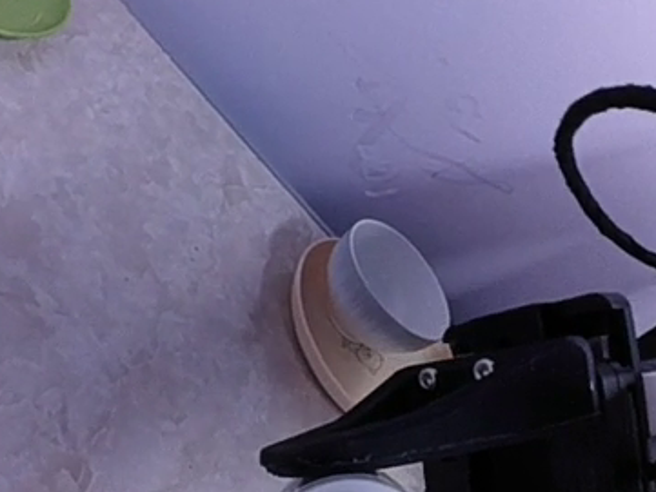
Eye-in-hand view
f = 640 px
### Tell me the distance from the camera to the surface at 60,118. Tell me briefly.
44.3 cm.

### depth of the surface at 533,77
Tell me briefly.
Roughly 58.9 cm.

### Looking at this photo, what's the depth of the surface at 300,329? Answer in a sentence.
I'd estimate 48.4 cm.

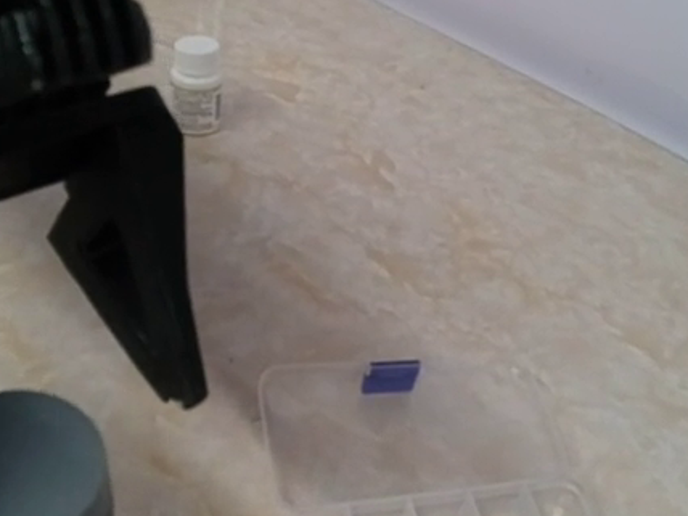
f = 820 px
### Tell me the distance from the camera to the surface at 270,174. Tell me briefly.
50.9 cm.

### depth of the surface at 404,346
Tell me briefly.
Roughly 40.8 cm.

### Looking at this photo, what's the depth of the surface at 103,401? Answer in a sentence.
I'd estimate 35.6 cm.

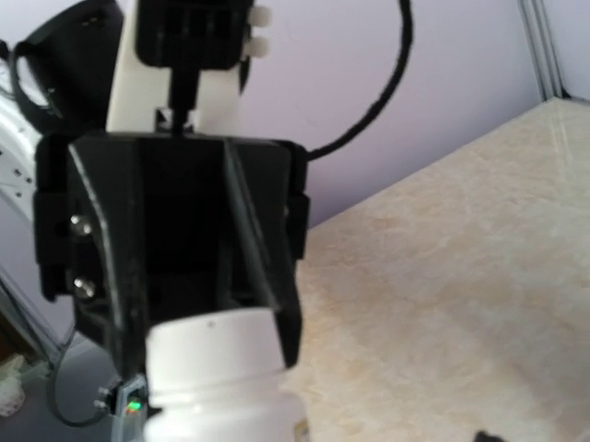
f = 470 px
### Tell me the distance from the camera to the surface at 276,321. Tell me briefly.
10.0 cm.

### depth of the surface at 262,413
Tell me briefly.
Roughly 8.2 cm.

### Looking at this photo, what's the depth of the surface at 358,403? Answer in a sentence.
I'd estimate 43.2 cm.

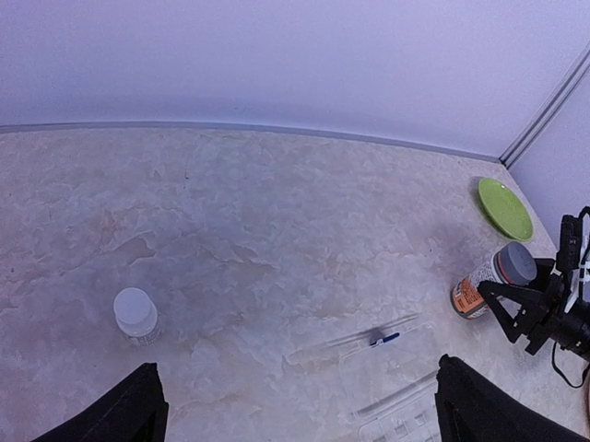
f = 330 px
### Tell me the distance from the camera to the surface at 500,285. Tell me briefly.
30.2 cm.

### depth of the surface at 262,376
Tell me briefly.
Roughly 26.2 cm.

### Looking at this photo, what's the depth of the surface at 332,269? Answer in a sentence.
I'd estimate 35.3 cm.

